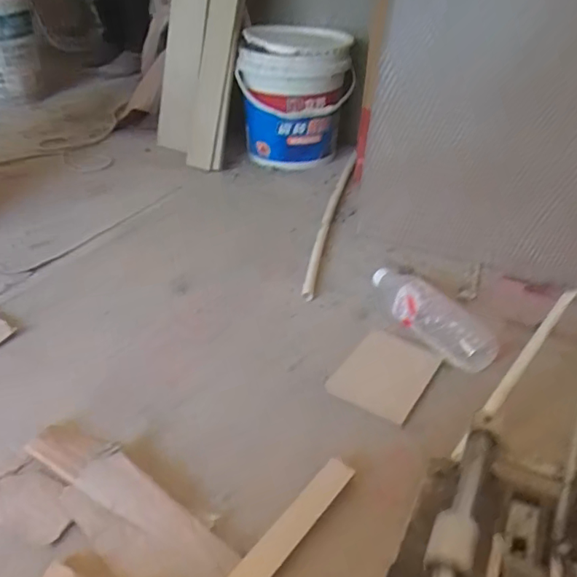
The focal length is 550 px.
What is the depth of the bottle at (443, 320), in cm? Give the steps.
Edges: (375, 270), (490, 363)
True size ≈ 22.1 cm
Size in pixels = √((490 - 375)² + (363 - 270)²) = 148 px
Distance = focal length × true size / size in pixels = 550 × 22.1 / 148 = 82.1 cm
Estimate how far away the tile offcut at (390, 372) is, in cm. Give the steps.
Edges: (405, 340), (361, 408)
True size ≈ 11.3 cm
Size in pixels = √((405 - 361)² + (408 - 340)²) = 81 px
Distance = focal length × true size / size in pixels = 550 × 11.3 / 81 = 76.7 cm
